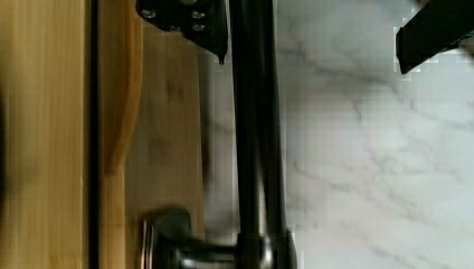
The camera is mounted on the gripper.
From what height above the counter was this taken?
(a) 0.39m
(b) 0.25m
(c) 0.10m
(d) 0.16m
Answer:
b
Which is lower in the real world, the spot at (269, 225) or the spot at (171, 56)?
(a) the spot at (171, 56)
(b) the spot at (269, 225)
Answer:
a
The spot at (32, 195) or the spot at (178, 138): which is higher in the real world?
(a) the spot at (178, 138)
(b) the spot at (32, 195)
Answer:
b
